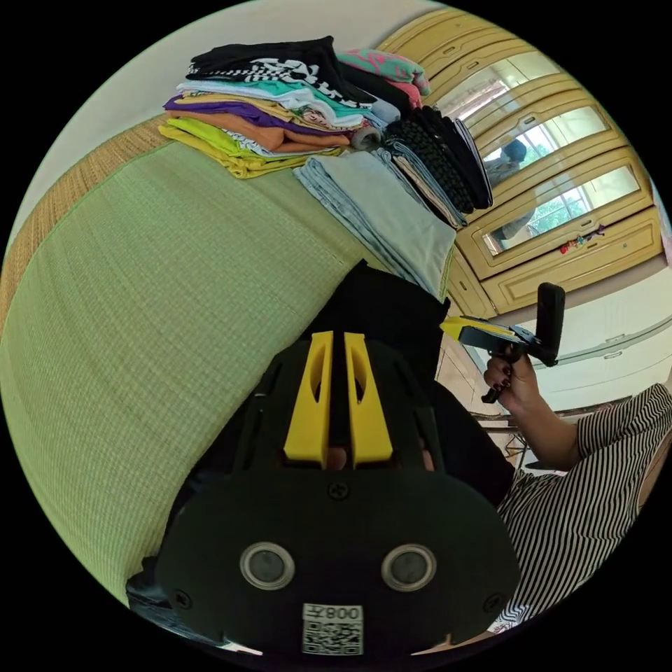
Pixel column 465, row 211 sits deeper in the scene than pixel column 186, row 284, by 37.2 cm.
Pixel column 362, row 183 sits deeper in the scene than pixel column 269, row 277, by 9.7 cm.
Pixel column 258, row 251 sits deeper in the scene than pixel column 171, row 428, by 11.4 cm.
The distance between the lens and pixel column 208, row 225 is 27.8 cm.
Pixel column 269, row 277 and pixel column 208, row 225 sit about 16.4 cm from each other.
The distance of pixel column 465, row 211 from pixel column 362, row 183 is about 53.8 cm.
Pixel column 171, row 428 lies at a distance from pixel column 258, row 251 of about 32.3 cm.
